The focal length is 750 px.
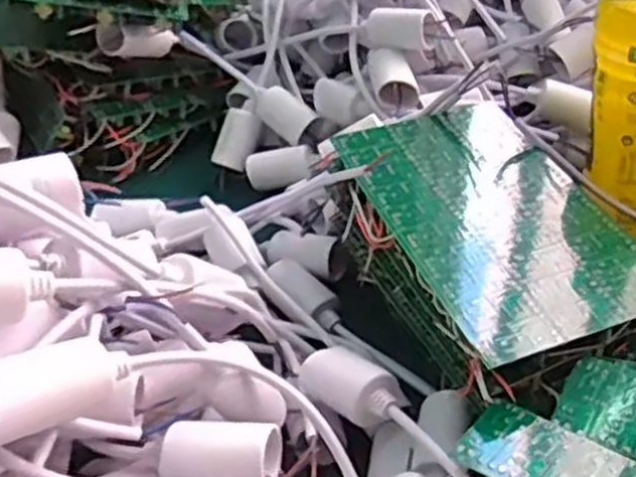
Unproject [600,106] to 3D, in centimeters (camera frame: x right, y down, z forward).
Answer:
(16.9, -8.0, 42.6)

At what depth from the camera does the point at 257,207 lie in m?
0.505

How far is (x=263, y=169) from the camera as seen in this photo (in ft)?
1.833

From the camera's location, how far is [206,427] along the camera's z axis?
33.7 cm

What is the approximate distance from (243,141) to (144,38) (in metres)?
0.096

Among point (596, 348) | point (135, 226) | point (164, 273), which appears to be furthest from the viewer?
point (135, 226)

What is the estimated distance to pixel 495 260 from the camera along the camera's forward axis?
1.177 ft

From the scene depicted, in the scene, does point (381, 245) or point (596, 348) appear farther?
point (381, 245)

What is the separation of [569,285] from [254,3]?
38.4 centimetres

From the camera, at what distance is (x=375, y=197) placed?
1.341 ft

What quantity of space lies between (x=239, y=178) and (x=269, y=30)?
0.117m

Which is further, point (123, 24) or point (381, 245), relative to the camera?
point (123, 24)

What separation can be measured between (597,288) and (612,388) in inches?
2.02

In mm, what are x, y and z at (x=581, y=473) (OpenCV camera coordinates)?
(101, 91, 276)

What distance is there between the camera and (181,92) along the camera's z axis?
63.5cm

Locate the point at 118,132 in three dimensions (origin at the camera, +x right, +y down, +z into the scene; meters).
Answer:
(-0.138, -0.078, 0.603)

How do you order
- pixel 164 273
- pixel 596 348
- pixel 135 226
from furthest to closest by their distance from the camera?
pixel 135 226, pixel 164 273, pixel 596 348

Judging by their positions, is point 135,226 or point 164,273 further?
point 135,226

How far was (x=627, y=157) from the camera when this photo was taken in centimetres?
43.4

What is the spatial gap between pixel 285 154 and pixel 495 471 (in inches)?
12.62

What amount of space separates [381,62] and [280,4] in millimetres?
114

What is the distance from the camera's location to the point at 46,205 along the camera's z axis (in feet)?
1.132

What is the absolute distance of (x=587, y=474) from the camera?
0.275 m
